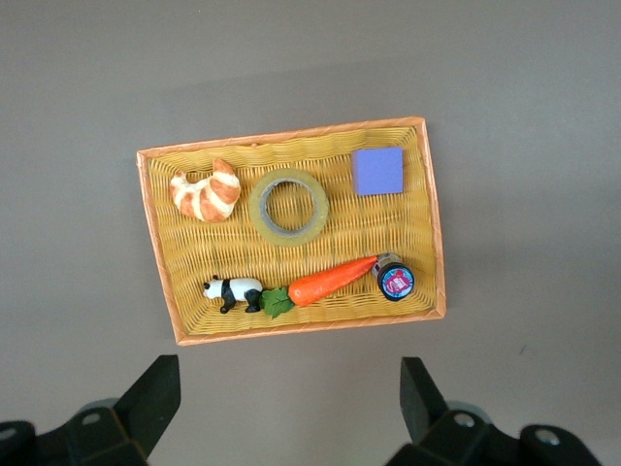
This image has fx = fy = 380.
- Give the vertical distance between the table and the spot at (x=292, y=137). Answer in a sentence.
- Its height is 0.061 meters.
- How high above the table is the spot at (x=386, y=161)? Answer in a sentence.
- It's 0.069 meters up.
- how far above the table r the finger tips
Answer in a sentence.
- The drop is 0.427 meters.
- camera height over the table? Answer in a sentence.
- It's 0.581 meters up.
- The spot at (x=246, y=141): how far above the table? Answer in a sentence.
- Its height is 0.061 meters.
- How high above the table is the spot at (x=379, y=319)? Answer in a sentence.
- It's 0.064 meters up.
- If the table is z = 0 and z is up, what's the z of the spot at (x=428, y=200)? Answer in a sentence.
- Its height is 0.063 meters.
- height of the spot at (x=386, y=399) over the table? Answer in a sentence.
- Its height is 0.000 meters.
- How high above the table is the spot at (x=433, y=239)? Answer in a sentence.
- It's 0.067 meters up.
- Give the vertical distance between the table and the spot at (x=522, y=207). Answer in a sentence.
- Its height is 0.000 meters.
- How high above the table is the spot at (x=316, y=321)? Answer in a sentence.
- Its height is 0.056 meters.
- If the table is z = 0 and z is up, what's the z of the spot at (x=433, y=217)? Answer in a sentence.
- Its height is 0.070 meters.
